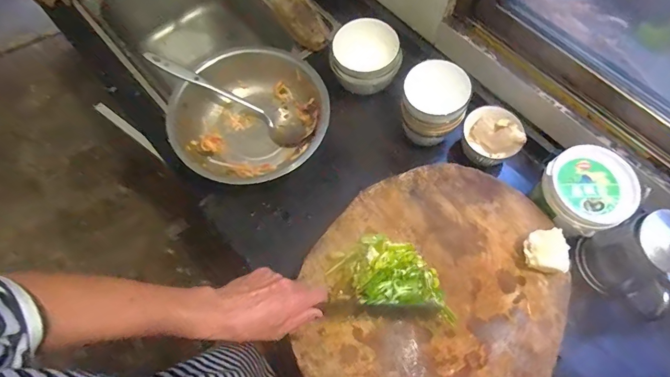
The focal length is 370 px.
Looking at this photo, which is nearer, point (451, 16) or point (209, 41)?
point (451, 16)

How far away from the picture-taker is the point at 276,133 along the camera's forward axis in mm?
741

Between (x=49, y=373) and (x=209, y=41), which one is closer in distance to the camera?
(x=49, y=373)

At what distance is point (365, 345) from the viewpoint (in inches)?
20.25

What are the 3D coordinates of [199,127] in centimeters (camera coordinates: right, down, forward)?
(-25.0, -11.3, 71.3)

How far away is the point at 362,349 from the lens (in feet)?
1.682

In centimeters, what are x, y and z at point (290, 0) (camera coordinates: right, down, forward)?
(-9.2, -40.1, 81.0)

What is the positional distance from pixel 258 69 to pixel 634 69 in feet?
2.282

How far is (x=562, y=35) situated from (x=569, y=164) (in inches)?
9.57

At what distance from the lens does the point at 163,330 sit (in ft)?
1.279

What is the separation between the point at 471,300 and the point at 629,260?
250mm

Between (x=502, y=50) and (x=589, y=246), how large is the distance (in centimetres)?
37.4

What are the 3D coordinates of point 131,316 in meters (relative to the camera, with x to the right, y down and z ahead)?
(-0.201, 0.127, 0.383)

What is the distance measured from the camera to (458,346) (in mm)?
506

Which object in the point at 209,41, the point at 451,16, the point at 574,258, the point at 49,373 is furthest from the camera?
the point at 209,41

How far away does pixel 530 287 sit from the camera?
526mm

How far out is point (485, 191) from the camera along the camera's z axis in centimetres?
59.1

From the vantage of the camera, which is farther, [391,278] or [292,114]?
[292,114]

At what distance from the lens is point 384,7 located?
1084mm

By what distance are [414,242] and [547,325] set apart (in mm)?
219

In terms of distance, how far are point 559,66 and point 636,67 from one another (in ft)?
0.434

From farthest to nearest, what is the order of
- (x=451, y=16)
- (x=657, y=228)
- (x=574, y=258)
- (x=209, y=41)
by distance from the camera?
(x=209, y=41), (x=451, y=16), (x=574, y=258), (x=657, y=228)

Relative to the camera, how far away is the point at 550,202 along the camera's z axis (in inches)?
21.86
